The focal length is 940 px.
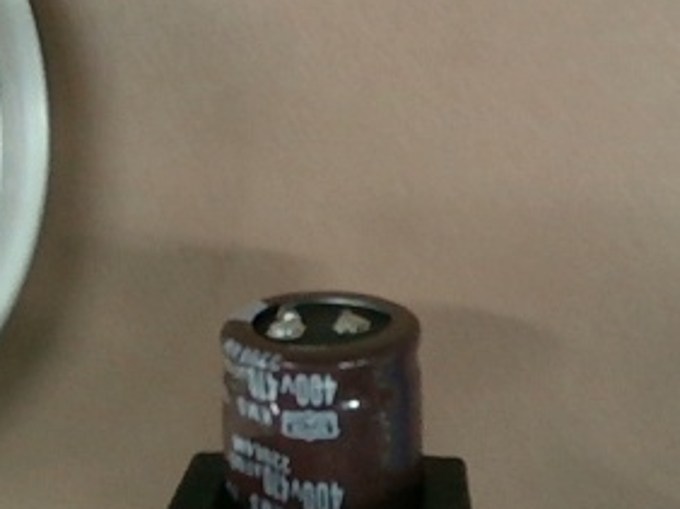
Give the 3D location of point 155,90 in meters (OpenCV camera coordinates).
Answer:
(-0.036, -0.032, 0.183)

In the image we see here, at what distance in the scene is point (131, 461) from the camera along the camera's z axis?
0.200m

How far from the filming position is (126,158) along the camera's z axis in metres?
0.187

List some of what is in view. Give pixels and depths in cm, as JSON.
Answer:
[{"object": "dark brown capacitor", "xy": [319, 433], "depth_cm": 13.2}]

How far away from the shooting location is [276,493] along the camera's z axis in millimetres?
137

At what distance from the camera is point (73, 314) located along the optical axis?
194 millimetres

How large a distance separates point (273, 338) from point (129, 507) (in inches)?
3.25

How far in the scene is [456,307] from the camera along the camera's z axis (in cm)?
18.7

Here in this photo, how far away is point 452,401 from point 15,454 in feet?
0.301

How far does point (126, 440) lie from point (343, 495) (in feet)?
0.255

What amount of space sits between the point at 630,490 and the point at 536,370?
1.27 inches

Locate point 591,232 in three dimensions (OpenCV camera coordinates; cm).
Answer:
(5.0, -0.4, 18.2)

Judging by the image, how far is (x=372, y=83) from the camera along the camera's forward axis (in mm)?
180

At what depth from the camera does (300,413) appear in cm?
13.2

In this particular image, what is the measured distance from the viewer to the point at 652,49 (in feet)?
0.570
